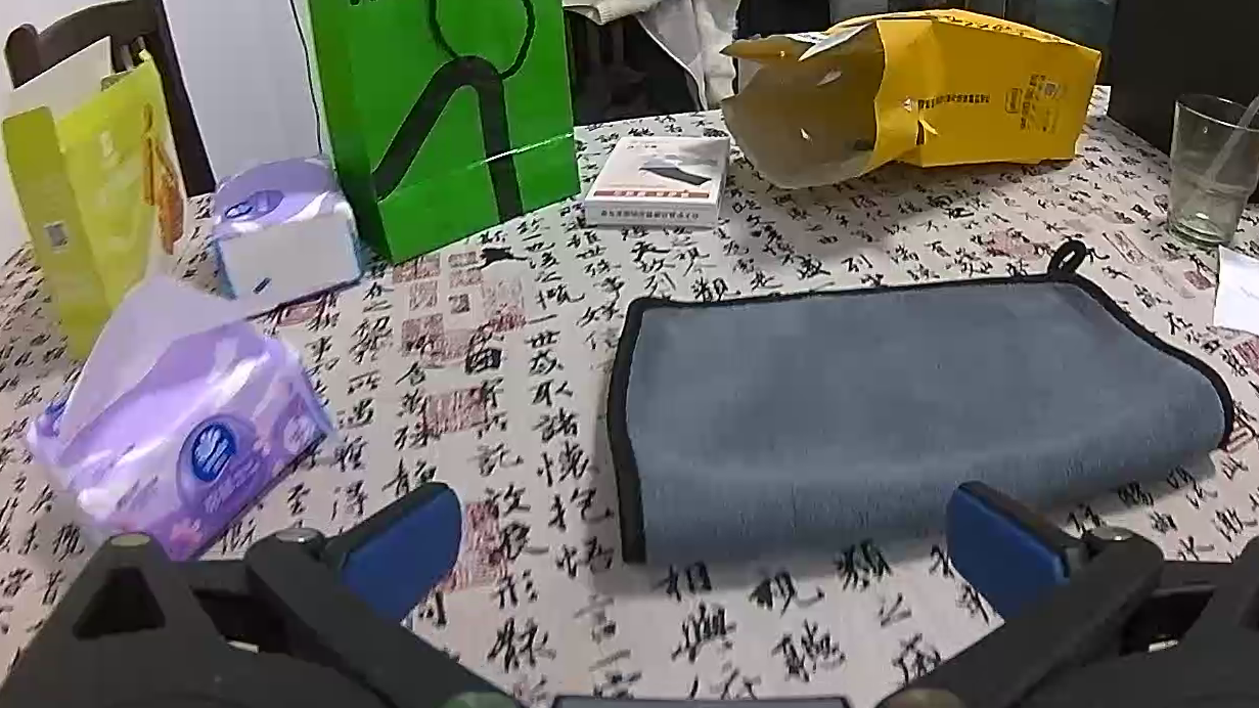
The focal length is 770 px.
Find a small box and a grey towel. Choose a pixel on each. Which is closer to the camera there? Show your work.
Small box: pixel (660, 198), depth ~ 53.7 cm
Grey towel: pixel (905, 408), depth ~ 34.0 cm
Compare the depths: 34.0 < 53.7
Answer: grey towel
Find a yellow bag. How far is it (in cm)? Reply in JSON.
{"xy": [926, 91], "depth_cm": 48.3}
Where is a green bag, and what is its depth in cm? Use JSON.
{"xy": [440, 50], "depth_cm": 47.2}
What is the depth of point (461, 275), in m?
0.490
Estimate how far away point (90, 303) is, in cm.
38.3
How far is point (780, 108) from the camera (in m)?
0.536
